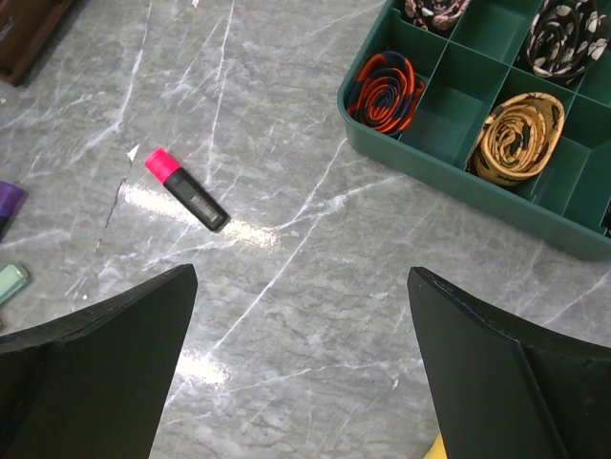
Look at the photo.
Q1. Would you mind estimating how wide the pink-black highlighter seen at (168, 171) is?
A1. 26 millimetres

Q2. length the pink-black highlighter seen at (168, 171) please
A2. 109 millimetres

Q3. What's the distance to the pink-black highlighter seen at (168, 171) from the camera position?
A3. 390 millimetres

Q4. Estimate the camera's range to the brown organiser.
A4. 413 millimetres

